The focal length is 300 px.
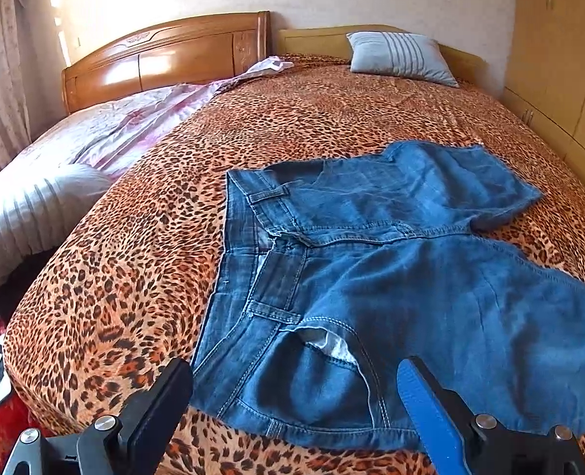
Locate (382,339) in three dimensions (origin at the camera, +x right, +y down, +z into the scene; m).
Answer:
(0.081, 0.090, 0.252)

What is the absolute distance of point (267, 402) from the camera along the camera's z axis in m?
0.218

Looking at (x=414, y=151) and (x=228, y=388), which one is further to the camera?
(x=414, y=151)

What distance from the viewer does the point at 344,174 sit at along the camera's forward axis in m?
0.487

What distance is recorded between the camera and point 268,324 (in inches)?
10.92

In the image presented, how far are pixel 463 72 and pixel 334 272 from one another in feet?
6.440

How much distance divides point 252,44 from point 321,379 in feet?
6.270

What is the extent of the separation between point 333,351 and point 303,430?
76mm

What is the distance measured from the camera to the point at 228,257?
0.349m

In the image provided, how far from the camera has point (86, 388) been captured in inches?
9.25

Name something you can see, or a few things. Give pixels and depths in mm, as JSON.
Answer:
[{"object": "orange leopard-print bedspread", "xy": [120, 248], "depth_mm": 388}]

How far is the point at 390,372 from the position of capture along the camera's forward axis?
0.234 metres

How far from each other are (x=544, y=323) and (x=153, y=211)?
572 millimetres

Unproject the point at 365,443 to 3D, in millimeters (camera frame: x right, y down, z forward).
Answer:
(58, 160, 193)

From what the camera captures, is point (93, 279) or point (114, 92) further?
point (114, 92)

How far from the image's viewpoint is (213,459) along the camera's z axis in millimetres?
193

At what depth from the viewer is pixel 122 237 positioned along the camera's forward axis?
40.8cm

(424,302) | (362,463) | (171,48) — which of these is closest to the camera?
(362,463)
